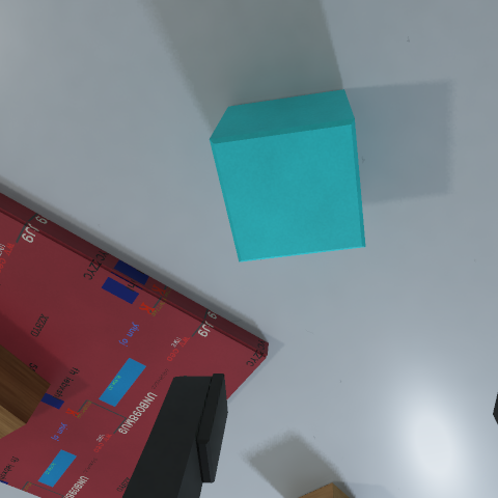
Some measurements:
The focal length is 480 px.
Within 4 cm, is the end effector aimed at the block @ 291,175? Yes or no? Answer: Yes
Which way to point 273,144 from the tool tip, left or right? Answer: left
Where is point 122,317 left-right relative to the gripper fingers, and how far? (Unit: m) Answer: 0.089 to the left
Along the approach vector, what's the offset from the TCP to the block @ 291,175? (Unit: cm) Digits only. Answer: 6.7
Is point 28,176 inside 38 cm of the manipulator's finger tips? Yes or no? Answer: Yes
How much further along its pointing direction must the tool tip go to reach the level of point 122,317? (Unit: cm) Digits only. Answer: 10.3
